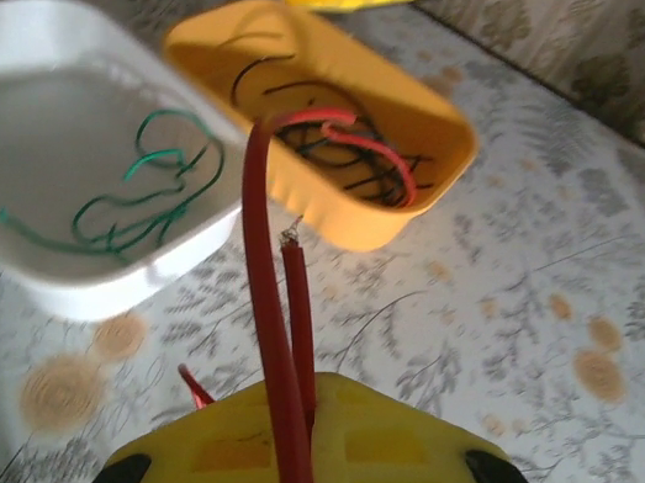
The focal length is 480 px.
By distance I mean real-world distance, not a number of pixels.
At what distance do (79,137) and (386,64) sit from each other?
0.257 meters

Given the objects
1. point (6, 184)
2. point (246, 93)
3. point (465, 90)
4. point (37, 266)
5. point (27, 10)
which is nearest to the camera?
point (37, 266)

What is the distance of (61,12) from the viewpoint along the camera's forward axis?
0.347m

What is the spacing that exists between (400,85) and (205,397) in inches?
11.72

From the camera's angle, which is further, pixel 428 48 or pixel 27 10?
pixel 428 48

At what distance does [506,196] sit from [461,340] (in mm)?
173

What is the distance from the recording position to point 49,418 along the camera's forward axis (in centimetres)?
24.4

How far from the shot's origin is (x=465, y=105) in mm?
529

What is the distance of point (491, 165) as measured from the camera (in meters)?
0.478

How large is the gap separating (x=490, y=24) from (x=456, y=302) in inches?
18.18

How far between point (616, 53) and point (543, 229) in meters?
0.306

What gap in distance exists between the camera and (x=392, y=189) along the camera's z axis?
15.99 inches

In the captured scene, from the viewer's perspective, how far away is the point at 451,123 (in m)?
0.401

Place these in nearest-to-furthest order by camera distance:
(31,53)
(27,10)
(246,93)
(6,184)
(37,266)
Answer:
(37,266)
(6,184)
(27,10)
(31,53)
(246,93)

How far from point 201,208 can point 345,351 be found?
0.143m

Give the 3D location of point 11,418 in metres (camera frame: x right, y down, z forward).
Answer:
(-0.159, 0.091, 0.239)

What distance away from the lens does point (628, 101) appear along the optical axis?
2.002ft

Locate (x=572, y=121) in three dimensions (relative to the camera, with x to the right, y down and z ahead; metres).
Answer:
(0.295, -0.142, 0.572)

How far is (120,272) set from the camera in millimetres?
232

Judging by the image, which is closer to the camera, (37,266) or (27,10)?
(37,266)

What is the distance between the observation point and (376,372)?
1.029ft

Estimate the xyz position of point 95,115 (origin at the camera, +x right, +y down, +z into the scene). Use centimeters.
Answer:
(-18.0, -10.0, 36.7)

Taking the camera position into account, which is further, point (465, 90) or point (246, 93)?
point (465, 90)
